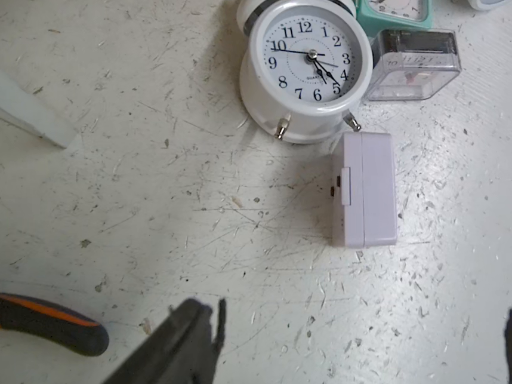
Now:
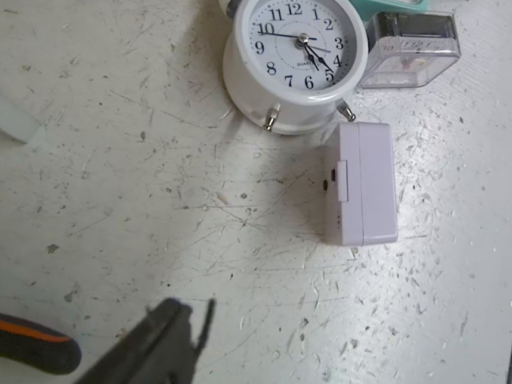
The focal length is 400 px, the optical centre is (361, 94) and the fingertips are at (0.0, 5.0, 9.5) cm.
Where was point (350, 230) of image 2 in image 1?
[352, 233]
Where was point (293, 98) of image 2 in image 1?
[302, 109]
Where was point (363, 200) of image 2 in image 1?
[365, 205]
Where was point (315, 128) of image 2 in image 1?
[324, 137]
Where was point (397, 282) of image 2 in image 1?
[400, 286]
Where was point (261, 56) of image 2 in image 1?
[273, 70]
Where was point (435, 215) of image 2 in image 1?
[439, 222]
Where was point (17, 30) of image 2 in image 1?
[58, 47]
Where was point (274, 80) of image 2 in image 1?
[285, 93]
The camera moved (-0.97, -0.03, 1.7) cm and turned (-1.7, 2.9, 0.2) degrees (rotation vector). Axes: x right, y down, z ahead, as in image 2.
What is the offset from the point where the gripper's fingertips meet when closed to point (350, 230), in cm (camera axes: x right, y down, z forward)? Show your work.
In image 1: (352, 233)
Lens distortion: small
With the camera's turn undone = (352, 233) rotated by (1.7, -2.9, -0.2) degrees = (332, 220)
Shift in x = 332 - 350 = -18 px
Pixels from centre = 332 - 361 = -29 px
Depth = (focal length · move right - pixels from centre · move ahead) / shift = (400 · (-0.97) - (-29) · 1.7) / (-18) = (-388 - (-49.3)) / (-18) = -338.7 / (-18) = 18.8 cm
Right of the camera ≈ -0.5 cm
Down from the camera ≈ 6.0 cm
From the fingertips = (right, down, depth) - fingertips = (-0.5, 6.0, 18.8) - (0.0, 5.0, 9.5) = (-0.5, 1.0, 9.3) cm
Between the fingers? no
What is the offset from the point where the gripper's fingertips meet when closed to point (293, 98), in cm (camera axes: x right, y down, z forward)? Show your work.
In image 1: (302, 109)
Lens distortion: small
With the camera's turn undone = (302, 109) rotated by (1.7, -2.9, -0.2) degrees = (281, 97)
Shift in x = 281 - 293 = -12 px
Pixels from centre = 281 - 361 = -80 px
Depth = (focal length · move right - pixels from centre · move ahead) / shift = (400 · (-0.97) - (-80) · 1.7) / (-12) = (-388 - (-136)) / (-12) = -252 / (-12) = 21.0 cm
Right of the camera = (x - centre x) · depth / focal length = (293 - 361) · 21.0 / 400 = -3.6 cm
Down from the camera = (y - centre y) · depth / focal length = (98 - 94) · 21.0 / 400 = 0.2 cm
From the fingertips = (right, down, depth) - fingertips = (-3.6, 0.2, 21.0) - (0.0, 5.0, 9.5) = (-3.6, -4.8, 11.5) cm
Between the fingers? no
